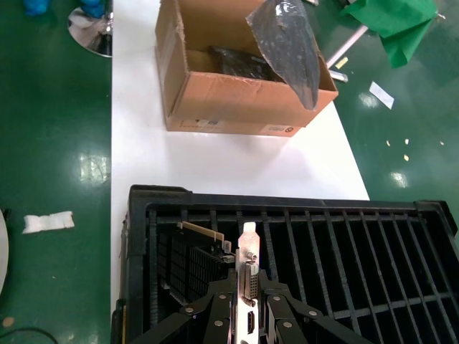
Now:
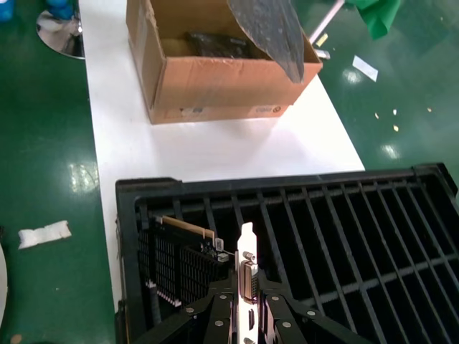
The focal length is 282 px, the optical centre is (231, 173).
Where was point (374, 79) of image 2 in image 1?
[390, 107]
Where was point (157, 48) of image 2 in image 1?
[182, 61]
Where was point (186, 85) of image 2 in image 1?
[205, 99]
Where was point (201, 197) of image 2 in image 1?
[208, 209]
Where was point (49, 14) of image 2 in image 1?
[81, 11]
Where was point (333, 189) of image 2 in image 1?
[335, 215]
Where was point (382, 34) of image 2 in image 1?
[402, 63]
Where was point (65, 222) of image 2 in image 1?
[70, 213]
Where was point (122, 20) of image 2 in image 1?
[151, 29]
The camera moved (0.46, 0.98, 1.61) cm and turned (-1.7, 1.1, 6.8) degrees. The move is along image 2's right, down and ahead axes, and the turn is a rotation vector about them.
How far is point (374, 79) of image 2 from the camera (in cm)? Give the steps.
Match in image 1: (390, 107)
Lens distortion: small
Without the rotation = (390, 107) rotated by (1.7, -1.1, -6.8) degrees = (375, 81)
Parallax in y = 81 - 79 = 2 px, too small to triangulate
Depth ≈ 240.3 cm
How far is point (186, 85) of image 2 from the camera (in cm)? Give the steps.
Match in image 1: (205, 99)
Lens distortion: small
Without the rotation = (205, 99) rotated by (1.7, -1.1, -6.8) degrees = (190, 94)
Parallax in y = 94 - 85 = 9 px, too small to triangulate
Depth ≈ 46.8 cm
